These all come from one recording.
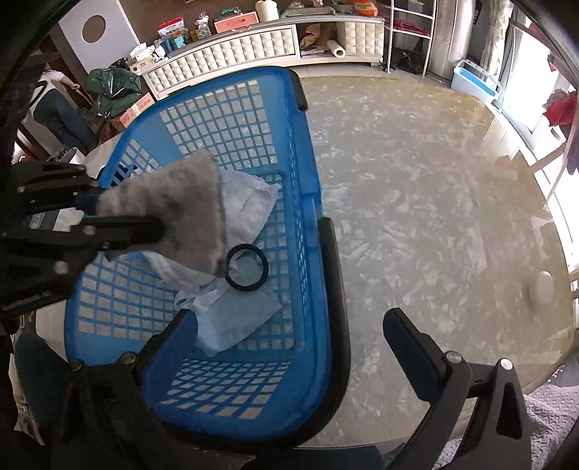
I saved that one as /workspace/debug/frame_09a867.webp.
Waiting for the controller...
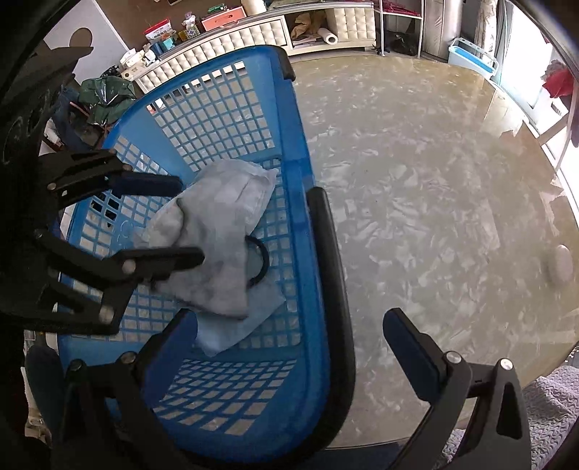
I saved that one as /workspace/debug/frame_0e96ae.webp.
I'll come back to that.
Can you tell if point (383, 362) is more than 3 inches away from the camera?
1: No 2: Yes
2
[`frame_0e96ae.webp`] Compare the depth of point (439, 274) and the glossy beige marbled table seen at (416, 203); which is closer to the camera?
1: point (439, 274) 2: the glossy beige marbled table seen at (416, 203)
1
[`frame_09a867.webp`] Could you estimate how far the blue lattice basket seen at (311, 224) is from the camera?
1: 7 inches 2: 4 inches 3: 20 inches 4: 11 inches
2
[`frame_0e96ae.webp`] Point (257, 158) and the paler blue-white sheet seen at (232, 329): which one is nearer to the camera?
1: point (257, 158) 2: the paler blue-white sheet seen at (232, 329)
2
